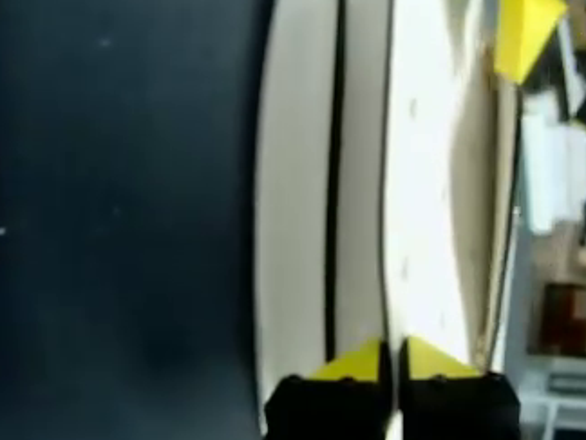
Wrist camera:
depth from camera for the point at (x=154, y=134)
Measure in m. around 0.106 meters
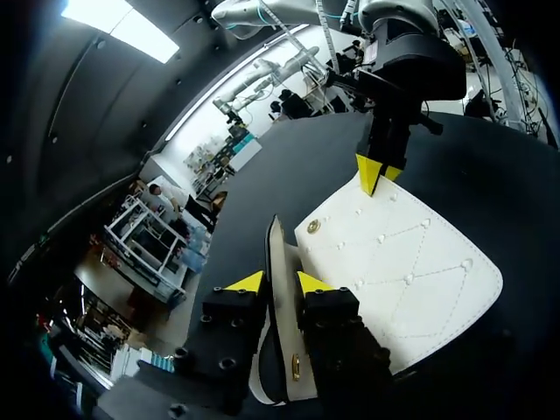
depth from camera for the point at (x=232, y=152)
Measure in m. around 5.157 meters
